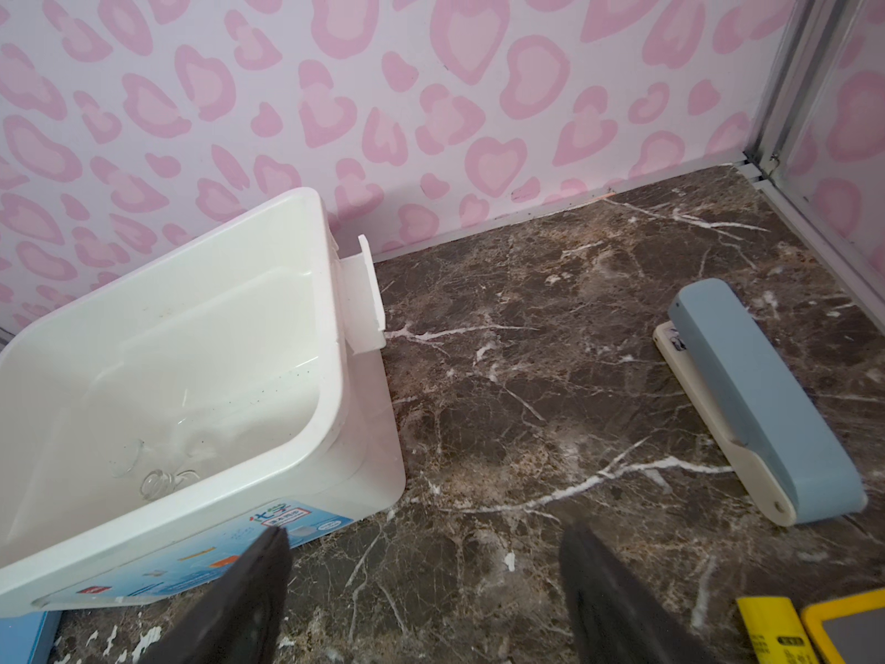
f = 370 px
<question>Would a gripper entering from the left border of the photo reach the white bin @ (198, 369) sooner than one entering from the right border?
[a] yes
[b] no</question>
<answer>a</answer>
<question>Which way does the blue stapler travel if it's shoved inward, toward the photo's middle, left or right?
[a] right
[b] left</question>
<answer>b</answer>
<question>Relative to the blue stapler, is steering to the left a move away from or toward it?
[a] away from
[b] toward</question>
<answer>a</answer>
